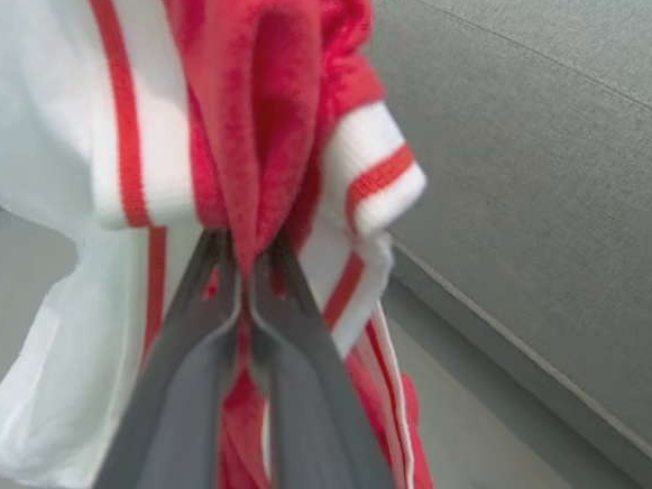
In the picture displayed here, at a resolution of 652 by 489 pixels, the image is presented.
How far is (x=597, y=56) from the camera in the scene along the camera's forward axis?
1.291ft

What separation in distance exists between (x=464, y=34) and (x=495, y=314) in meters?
0.227

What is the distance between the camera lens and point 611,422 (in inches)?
17.96

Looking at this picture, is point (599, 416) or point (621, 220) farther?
point (599, 416)

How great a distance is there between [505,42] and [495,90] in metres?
0.036

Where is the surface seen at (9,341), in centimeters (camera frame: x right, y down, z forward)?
(-31.8, 10.1, 52.4)

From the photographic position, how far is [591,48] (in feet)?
1.300

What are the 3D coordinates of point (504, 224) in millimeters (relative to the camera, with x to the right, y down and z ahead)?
(132, -15, 443)

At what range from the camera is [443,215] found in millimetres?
479

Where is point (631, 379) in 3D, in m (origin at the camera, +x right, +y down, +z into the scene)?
(0.207, 0.092, 0.423)

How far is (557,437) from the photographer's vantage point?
1.815ft

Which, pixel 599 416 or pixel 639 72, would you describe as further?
pixel 599 416

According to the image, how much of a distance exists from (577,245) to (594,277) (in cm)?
2.5

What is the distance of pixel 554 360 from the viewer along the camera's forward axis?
1.535 feet

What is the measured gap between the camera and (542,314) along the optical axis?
0.454 metres

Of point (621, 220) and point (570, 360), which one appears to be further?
point (570, 360)

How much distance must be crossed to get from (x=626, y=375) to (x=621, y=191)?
13.3cm

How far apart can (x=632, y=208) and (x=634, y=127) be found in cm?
5.0

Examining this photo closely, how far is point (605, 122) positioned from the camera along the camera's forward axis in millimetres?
381

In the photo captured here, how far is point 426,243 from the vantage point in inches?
20.02

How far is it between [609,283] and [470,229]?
103 millimetres
